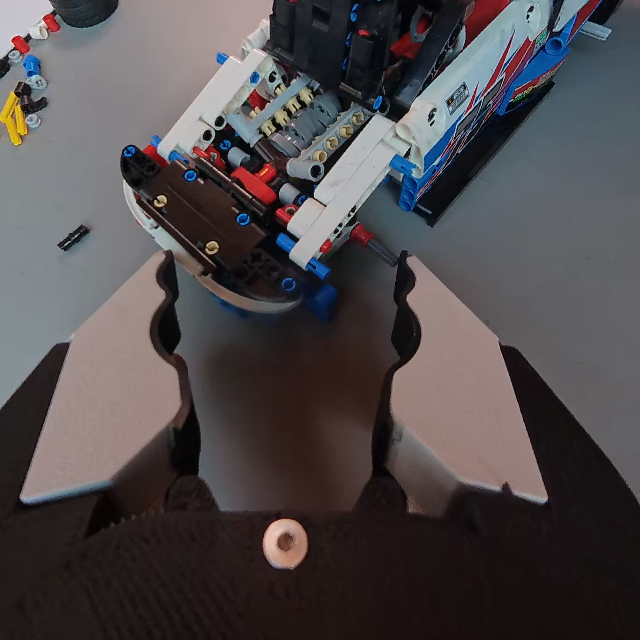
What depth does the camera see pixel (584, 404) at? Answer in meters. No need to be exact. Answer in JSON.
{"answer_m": 0.15}
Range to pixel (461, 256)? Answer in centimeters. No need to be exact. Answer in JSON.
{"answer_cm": 17}
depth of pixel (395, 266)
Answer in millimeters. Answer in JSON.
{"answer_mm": 167}
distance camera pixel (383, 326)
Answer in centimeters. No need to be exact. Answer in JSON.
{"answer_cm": 16}
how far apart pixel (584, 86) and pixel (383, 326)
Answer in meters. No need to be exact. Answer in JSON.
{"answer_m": 0.16}
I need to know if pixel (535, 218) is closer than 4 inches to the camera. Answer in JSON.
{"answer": false}
